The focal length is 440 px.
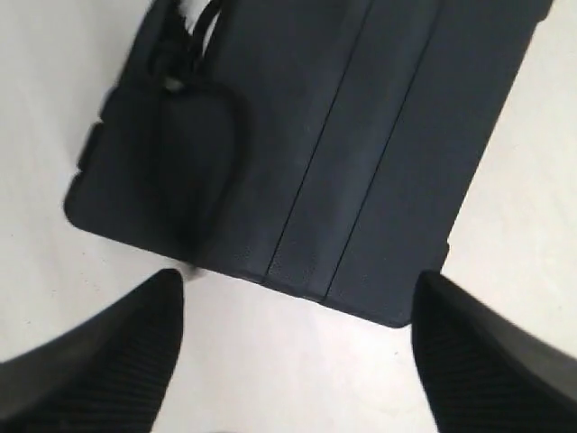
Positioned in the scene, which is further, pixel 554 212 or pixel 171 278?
pixel 554 212

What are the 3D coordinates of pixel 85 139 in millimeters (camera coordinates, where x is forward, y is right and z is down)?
(291, -132, -39)

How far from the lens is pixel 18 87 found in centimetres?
28.4

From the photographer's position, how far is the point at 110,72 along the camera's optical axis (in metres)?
0.290

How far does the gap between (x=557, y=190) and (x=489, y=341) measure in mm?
317

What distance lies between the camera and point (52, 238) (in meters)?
0.296

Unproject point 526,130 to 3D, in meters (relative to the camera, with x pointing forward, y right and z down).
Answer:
(0.336, 0.179, -0.051)

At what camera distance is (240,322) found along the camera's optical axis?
320 mm

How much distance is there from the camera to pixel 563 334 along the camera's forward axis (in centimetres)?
35.9

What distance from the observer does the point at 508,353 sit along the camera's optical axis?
7.6 cm

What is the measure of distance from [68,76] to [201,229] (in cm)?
13.8

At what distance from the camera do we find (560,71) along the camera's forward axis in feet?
1.102

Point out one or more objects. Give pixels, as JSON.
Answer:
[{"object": "black case", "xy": [361, 136]}]

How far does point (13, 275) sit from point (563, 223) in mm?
399

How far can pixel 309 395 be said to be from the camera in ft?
1.094

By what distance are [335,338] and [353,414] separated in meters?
0.062

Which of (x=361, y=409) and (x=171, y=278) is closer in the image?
(x=171, y=278)

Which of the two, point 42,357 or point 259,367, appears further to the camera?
point 259,367
